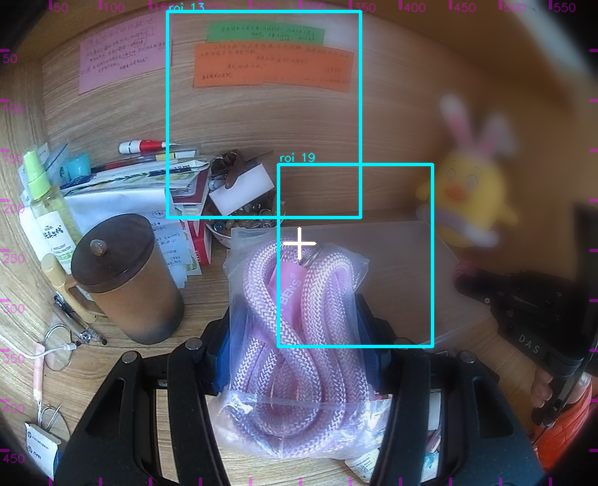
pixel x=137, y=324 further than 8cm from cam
Yes.
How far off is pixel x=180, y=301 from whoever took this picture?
Close to 22.3cm.
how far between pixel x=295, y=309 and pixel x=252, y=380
Looks like 3.5cm.
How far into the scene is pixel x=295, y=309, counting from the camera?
It's roughly 9.4cm from the lens.
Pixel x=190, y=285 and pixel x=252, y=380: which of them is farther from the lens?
Pixel x=190, y=285, by depth.
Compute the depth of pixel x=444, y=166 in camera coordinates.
It's roughly 34.5cm from the lens.
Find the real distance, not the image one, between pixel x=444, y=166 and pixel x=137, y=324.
Approximately 50.3cm.
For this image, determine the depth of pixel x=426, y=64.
It's about 24.5cm away.
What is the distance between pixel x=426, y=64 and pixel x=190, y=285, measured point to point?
48.5cm
